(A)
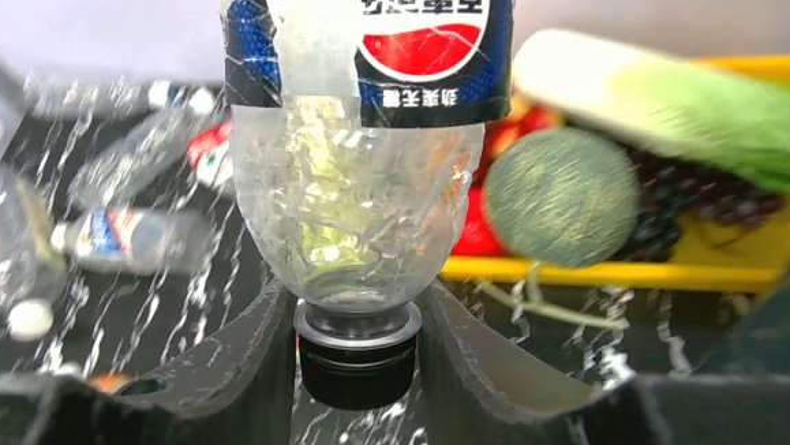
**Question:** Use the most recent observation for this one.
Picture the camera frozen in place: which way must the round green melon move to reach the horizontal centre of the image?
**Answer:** left

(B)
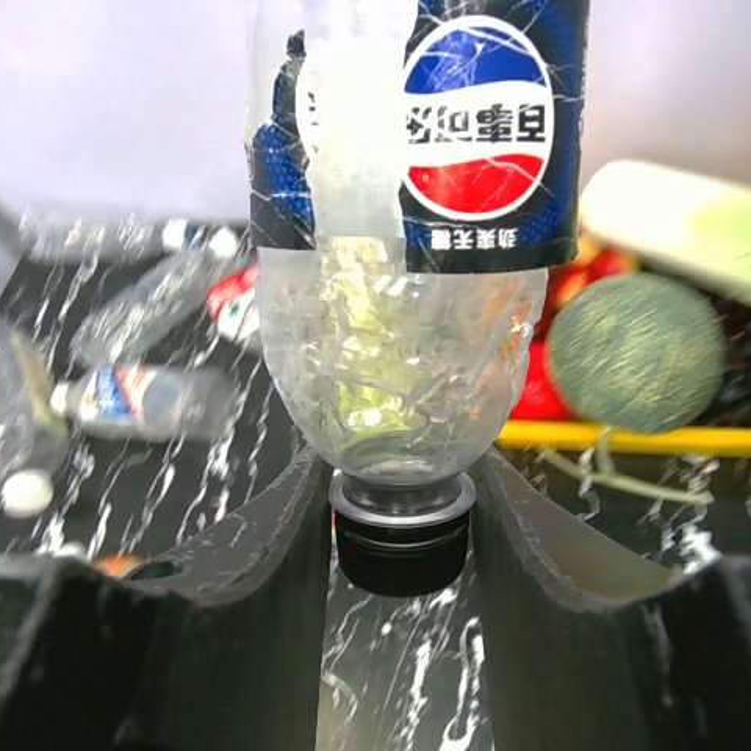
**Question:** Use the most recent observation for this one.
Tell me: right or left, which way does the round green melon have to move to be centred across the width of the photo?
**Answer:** left

